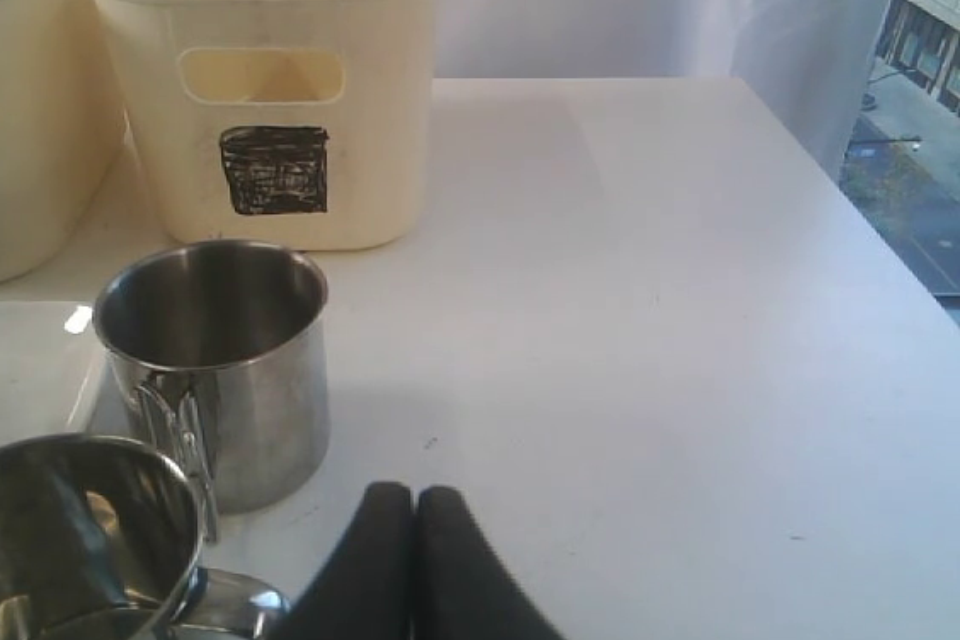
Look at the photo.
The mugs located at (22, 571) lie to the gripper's left.
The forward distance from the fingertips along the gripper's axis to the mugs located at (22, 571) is 0.142 m.
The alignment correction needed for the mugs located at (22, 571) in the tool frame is 0.132 m left and 0.111 m down.
